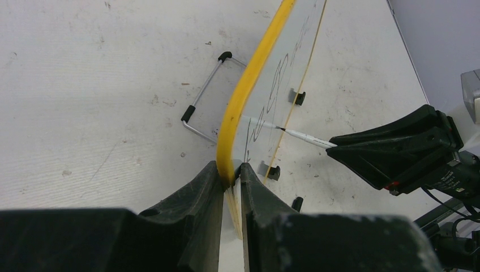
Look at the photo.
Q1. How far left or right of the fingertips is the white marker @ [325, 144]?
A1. Around 12.1 centimeters to the right.

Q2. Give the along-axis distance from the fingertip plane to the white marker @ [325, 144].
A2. Approximately 12.3 centimeters.

